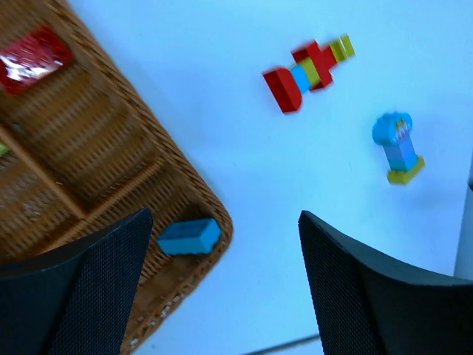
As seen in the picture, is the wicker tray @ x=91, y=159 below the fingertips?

Nope.

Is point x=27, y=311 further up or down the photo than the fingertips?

In the photo, point x=27, y=311 appears further down.

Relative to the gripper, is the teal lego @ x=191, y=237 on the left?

Yep

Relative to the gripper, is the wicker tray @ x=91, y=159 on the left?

Yep

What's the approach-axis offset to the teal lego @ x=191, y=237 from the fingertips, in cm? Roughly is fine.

The axial distance from the jaws to the teal lego @ x=191, y=237 is 6 centimeters.

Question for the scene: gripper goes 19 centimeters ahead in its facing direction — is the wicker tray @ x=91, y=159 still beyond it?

Nope

